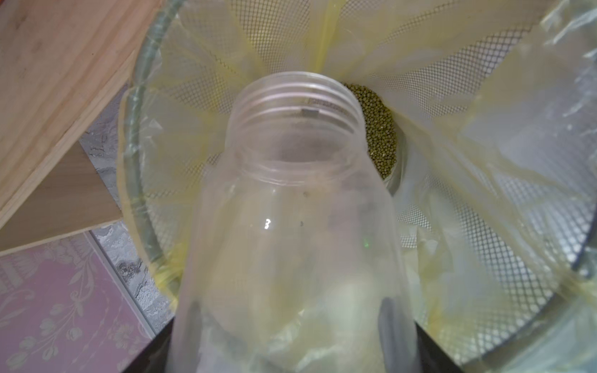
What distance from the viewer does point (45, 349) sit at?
40.7 centimetres

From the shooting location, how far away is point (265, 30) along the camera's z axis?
17.2 cm

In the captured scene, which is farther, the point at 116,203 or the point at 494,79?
the point at 116,203

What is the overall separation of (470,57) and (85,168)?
0.61 metres

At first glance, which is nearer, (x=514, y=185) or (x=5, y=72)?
(x=514, y=185)

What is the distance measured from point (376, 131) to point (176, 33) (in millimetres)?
272

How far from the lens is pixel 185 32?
0.435ft

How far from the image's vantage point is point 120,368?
1.561ft

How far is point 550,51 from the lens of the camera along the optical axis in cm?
9.8

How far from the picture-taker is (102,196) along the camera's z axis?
1.499ft

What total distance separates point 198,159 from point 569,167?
7.91 inches

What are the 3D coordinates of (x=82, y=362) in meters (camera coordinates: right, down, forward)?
(-0.391, 0.297, 0.436)

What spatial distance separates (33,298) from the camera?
0.43 metres

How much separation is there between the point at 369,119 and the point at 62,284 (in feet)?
2.12

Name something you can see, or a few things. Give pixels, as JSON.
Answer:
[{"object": "open jar", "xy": [295, 186]}]

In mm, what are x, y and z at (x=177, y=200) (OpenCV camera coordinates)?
(-78, 8, 152)

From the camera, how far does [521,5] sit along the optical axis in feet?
0.33

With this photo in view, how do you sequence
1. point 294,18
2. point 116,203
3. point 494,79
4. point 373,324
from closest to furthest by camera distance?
point 373,324
point 494,79
point 294,18
point 116,203
